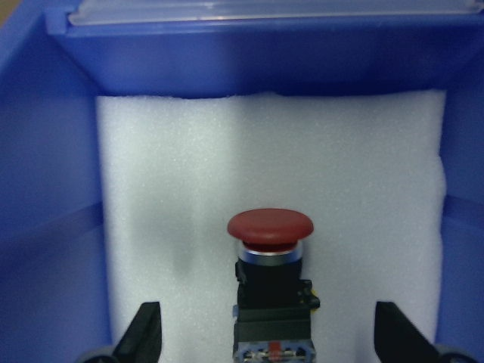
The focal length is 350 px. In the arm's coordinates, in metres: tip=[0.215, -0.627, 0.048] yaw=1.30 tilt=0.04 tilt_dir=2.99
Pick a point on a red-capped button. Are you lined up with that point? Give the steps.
Red-capped button: pixel (271, 280)
Going straight down, the gripper lands at: (271, 308)
Offset right in the image: about 0.000 m
Offset up in the image: about 0.016 m
Image right, in the arm's axes = (cos(yaw), sin(yaw)) = (cos(1.30), sin(1.30)) = (0.267, 0.964)
Image up, in the arm's axes = (-sin(yaw), cos(yaw)) = (-0.964, 0.267)
Move = offset right * image right + offset up * image up = 0.000 * (0.267, 0.964) + 0.016 * (-0.964, 0.267) = (-0.015, 0.004) m
New position = tip + move = (0.215, -0.627) + (-0.015, 0.004) = (0.200, -0.623) m
Distance to move = sqrt((-0.015)^2 + 0.004^2) = 0.016 m
Lined up (within 0.02 m)? 0.016 < 0.02, so yes
